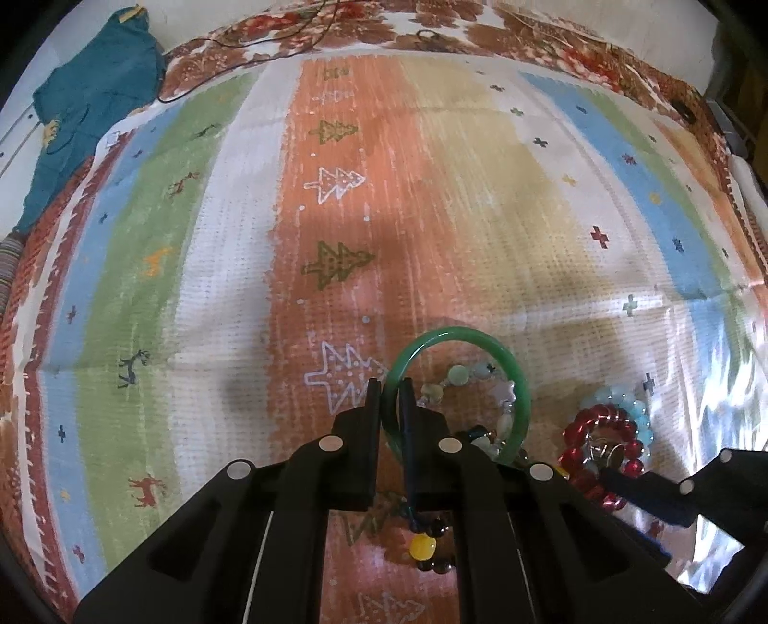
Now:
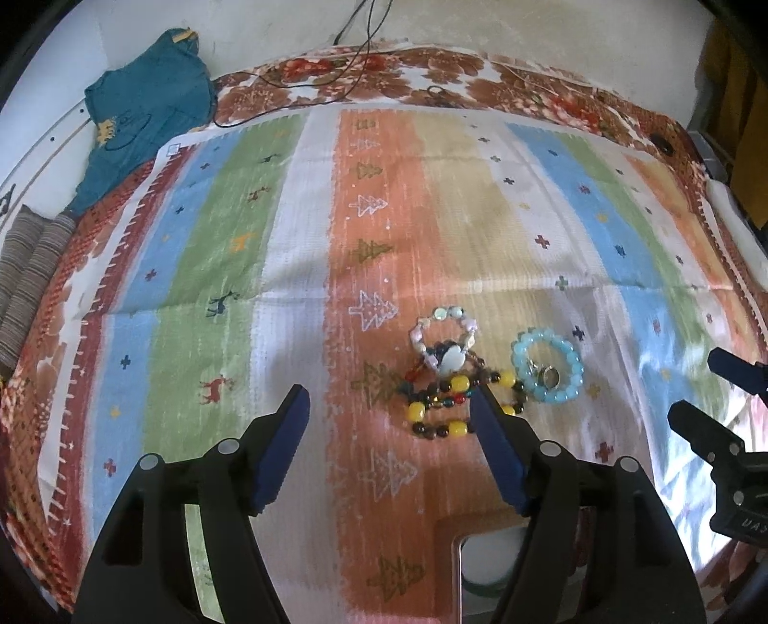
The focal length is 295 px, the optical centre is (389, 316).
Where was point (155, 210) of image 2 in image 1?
[83, 221]
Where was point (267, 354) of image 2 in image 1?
[195, 453]
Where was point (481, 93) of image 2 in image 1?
[484, 39]
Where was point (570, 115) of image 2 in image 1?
[588, 70]
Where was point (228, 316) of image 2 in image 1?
[140, 389]
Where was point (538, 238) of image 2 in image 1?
[594, 231]
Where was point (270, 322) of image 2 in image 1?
[191, 403]
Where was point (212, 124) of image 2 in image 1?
[156, 101]
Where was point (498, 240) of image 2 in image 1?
[543, 235]
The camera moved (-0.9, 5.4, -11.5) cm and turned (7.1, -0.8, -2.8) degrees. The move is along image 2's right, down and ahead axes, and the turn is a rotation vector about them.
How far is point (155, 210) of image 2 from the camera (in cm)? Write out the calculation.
Same point in image 1: (83, 221)
Lens distortion: too large to triangulate
Depth ≈ 33.2 cm
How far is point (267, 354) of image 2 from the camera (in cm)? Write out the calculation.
Same point in image 1: (195, 453)
Lens distortion: too large to triangulate
Depth ≈ 22.9 cm
